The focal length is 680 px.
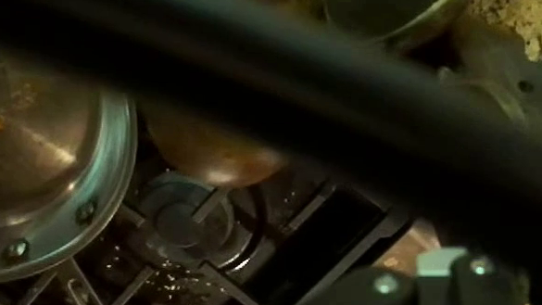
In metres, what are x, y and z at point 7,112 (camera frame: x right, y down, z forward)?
(-0.196, -0.029, 0.559)

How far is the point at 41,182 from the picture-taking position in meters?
0.567

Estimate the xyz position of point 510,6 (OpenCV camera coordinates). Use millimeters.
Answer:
(182, -112, 504)

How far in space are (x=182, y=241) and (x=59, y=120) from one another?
0.141m

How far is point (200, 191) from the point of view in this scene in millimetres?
591

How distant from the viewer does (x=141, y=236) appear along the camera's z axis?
60.9 centimetres

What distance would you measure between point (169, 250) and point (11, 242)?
0.407ft

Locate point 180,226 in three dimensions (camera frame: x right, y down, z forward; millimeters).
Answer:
(-76, 64, 604)

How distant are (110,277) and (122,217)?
0.060 meters

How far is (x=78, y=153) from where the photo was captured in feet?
1.826

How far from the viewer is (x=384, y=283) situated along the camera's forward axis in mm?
119

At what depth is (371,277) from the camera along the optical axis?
120mm

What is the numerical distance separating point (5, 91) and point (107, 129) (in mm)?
84

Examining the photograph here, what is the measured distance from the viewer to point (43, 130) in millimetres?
561

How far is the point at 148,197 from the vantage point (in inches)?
23.48

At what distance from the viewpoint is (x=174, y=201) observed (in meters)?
0.596
